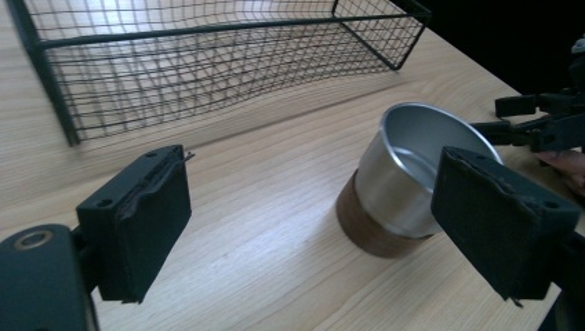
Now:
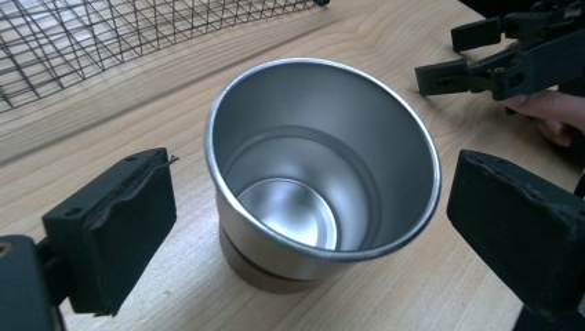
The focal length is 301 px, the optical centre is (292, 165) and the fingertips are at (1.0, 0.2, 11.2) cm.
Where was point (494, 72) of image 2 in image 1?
[532, 132]
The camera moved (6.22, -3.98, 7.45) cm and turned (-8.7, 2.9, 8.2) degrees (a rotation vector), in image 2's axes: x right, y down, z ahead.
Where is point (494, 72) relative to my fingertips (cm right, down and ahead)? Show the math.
Same point in image 1: (532, 132)
Lens distortion: small, but the shift is too small to rely on once the turn is undone
Estimated depth: about 19.1 cm
Right of the camera: about 13.0 cm
Down from the camera: about -6.0 cm
From the fingertips = (right, down, depth) - fingertips = (13.0, -6.0, 19.1) - (1.0, 0.2, 11.2) = (12.0, -6.2, 7.9) cm
Is that point where the fingertips would close? no
